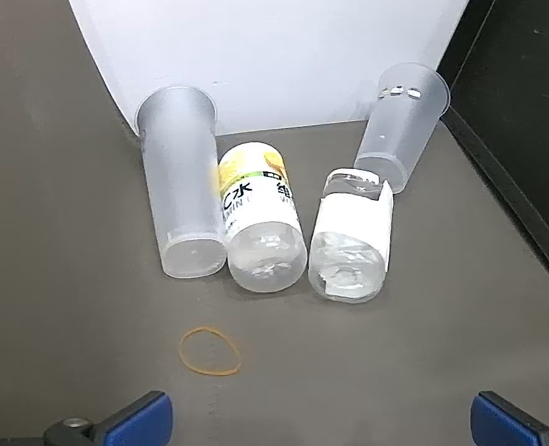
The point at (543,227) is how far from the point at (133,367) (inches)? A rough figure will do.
15 in or so.
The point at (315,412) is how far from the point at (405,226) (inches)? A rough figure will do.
8 in or so.
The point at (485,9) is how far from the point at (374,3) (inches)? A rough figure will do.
6 in or so.
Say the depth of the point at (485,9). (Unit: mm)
484 mm.
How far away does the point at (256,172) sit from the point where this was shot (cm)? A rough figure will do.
Maybe 36 cm.
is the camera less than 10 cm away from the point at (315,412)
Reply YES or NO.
NO
